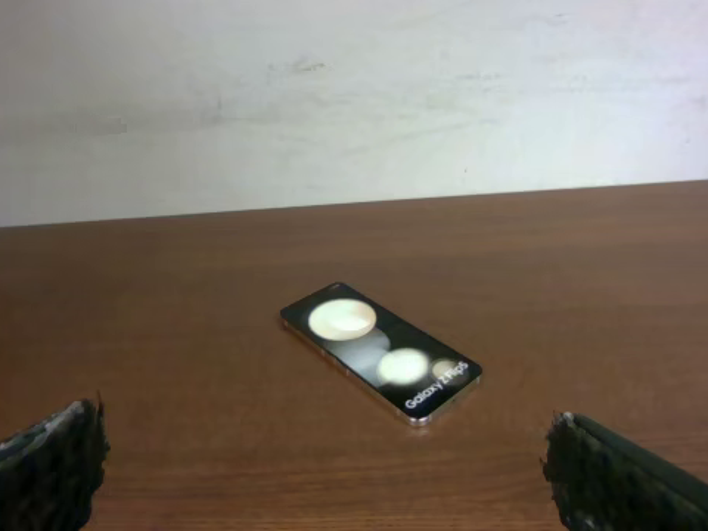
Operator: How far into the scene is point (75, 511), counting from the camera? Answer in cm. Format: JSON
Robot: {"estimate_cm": 8.4}
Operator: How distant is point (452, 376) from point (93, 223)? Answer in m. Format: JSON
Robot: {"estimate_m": 0.529}
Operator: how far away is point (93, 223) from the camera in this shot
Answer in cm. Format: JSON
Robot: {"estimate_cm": 63.0}
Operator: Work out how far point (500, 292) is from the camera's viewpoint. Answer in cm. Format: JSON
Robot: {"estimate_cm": 43.3}
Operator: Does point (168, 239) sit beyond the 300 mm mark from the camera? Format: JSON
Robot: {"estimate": true}
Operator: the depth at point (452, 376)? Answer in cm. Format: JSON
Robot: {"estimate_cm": 33.7}
